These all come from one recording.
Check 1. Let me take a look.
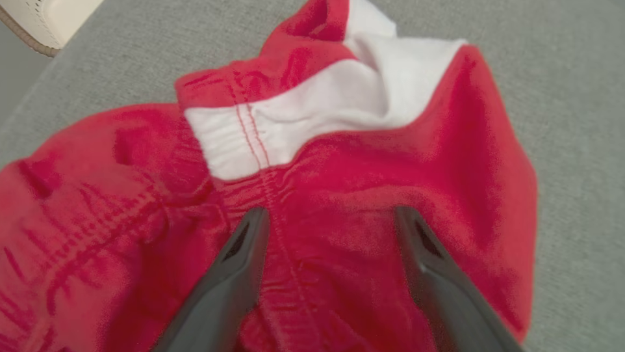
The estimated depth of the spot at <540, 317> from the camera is 12.6 cm.
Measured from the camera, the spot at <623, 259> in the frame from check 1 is 13.9 cm away.
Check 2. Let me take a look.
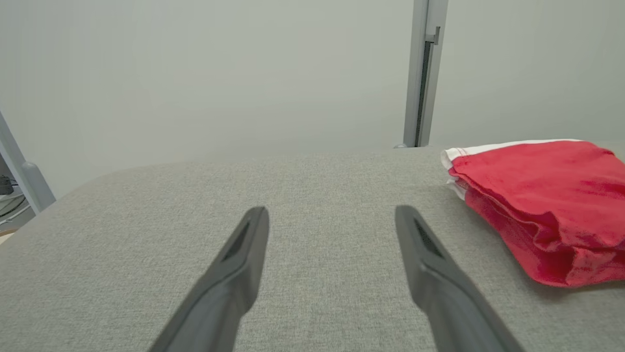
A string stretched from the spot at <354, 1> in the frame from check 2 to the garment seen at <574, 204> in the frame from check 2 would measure 58.9 cm.
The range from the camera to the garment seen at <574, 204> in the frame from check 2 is 20.9 cm.
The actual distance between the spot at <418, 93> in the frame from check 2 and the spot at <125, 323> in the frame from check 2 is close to 70.4 cm.
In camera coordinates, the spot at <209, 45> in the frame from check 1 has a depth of 15.7 cm.
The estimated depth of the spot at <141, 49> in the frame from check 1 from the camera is 15.6 cm.
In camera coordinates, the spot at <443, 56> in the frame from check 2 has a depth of 68.1 cm.
